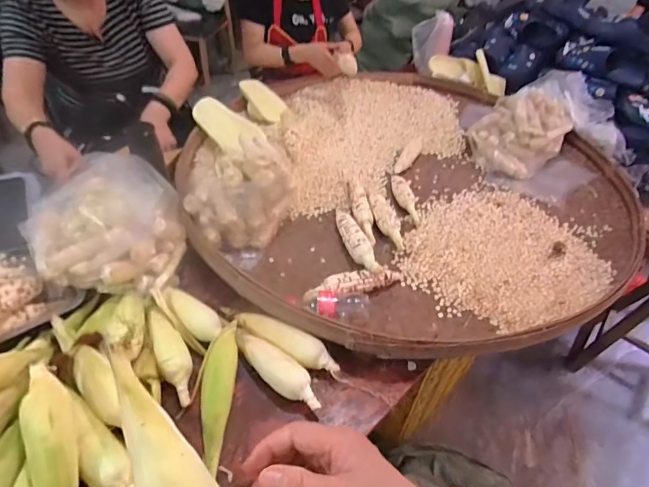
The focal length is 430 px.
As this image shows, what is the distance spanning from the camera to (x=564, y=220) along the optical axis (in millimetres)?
1163

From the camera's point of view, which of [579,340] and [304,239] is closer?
[304,239]

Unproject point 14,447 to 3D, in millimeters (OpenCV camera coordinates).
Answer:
(-416, 275, 615)

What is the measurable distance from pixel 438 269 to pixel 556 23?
1.685 m

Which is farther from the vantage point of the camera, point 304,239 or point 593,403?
point 593,403

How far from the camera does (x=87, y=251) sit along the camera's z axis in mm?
830

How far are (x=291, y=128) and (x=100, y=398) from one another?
84.6cm

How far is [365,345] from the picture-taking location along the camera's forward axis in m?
0.769

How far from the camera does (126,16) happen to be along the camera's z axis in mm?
1303

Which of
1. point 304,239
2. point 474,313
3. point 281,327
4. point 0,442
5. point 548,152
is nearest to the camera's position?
point 0,442

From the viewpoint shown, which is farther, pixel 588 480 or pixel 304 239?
pixel 588 480

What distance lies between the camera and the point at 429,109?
1602mm

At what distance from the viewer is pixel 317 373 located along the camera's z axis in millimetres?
790

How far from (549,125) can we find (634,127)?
391 mm

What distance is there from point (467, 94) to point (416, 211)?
0.818m

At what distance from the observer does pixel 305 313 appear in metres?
0.803

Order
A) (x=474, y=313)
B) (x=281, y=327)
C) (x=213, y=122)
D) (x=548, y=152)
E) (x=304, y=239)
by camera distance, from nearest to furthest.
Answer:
1. (x=281, y=327)
2. (x=474, y=313)
3. (x=304, y=239)
4. (x=213, y=122)
5. (x=548, y=152)

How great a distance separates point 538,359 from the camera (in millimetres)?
1600

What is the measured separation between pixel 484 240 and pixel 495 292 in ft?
0.534

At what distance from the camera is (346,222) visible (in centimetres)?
103.4

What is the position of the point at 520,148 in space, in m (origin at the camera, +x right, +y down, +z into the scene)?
(0.629, -0.304, 1.333)

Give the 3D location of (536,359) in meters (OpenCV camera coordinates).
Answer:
(0.820, 0.447, 1.598)

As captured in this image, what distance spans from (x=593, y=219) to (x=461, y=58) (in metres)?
0.928
